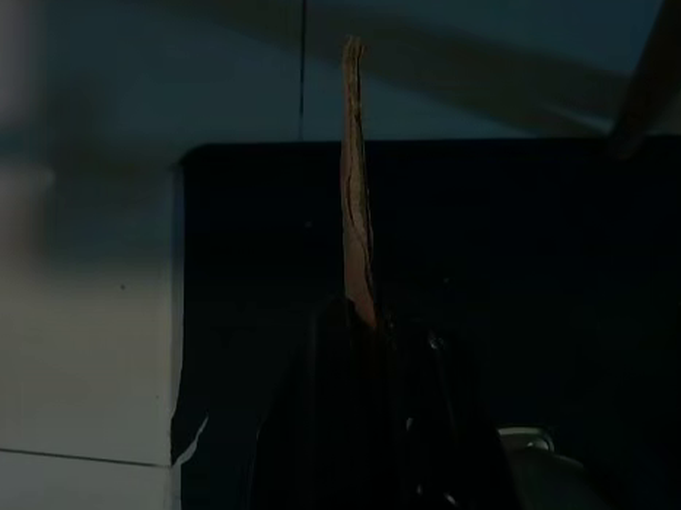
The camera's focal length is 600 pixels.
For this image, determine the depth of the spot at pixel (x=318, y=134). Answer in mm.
The camera is 702 millimetres from the spot at pixel (x=318, y=134).

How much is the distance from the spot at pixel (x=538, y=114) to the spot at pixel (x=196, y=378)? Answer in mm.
Roughly 507 millimetres.

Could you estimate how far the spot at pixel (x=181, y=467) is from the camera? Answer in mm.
Close to 728 millimetres.

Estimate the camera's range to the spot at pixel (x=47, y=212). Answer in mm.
It's roughly 749 millimetres from the lens.

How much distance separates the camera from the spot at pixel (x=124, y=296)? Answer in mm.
733 millimetres.

